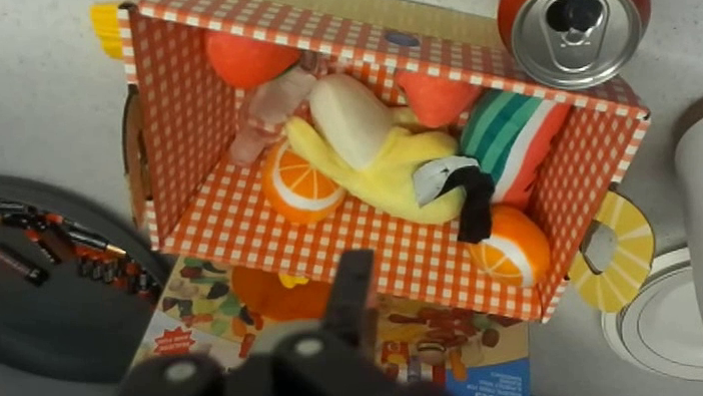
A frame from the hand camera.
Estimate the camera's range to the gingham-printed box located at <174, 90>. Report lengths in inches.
16.6 inches
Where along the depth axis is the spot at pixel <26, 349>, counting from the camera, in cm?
72.0 centimetres
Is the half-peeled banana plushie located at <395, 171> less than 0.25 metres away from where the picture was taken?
no
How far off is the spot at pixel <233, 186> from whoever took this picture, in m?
0.506 metres
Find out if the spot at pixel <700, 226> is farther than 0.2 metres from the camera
yes
